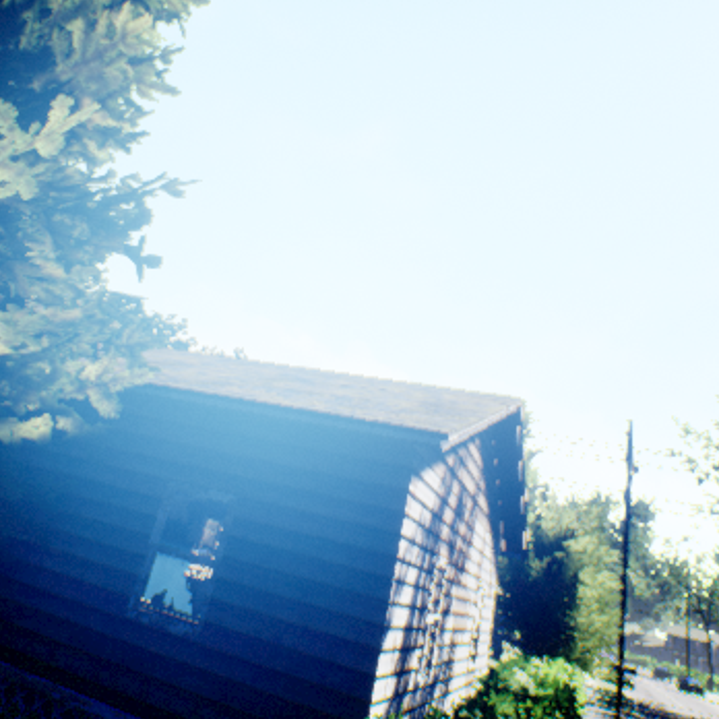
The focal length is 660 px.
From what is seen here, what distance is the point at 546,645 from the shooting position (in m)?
20.9

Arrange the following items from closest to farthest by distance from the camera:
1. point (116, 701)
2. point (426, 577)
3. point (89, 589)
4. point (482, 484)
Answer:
1. point (116, 701)
2. point (89, 589)
3. point (426, 577)
4. point (482, 484)

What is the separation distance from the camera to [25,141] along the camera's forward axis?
19.5 feet

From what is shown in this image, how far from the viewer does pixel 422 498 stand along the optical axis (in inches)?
342

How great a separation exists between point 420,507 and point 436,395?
2990mm

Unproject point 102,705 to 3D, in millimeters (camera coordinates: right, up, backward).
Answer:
(-2920, -3819, -8032)

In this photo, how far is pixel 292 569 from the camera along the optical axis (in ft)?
26.4

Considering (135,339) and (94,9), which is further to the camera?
(135,339)

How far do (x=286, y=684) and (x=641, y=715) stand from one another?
126 ft

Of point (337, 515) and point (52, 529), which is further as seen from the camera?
point (52, 529)

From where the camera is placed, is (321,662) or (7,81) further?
(7,81)

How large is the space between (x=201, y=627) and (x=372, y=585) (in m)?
2.08

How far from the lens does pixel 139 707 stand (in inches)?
316

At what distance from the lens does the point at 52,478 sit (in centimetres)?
896

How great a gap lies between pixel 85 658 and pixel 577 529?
17.4 m

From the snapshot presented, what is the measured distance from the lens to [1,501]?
8.57 m

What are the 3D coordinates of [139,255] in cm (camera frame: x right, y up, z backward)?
(-254, 122, -739)

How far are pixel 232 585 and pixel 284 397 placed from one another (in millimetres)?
2254

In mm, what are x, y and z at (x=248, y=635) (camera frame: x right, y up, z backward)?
(-1259, -3013, -7946)

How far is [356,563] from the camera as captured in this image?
7.88 m

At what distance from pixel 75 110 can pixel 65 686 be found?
7.51 metres

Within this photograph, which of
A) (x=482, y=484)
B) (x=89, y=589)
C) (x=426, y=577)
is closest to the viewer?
(x=89, y=589)

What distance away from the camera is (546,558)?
20.7 metres
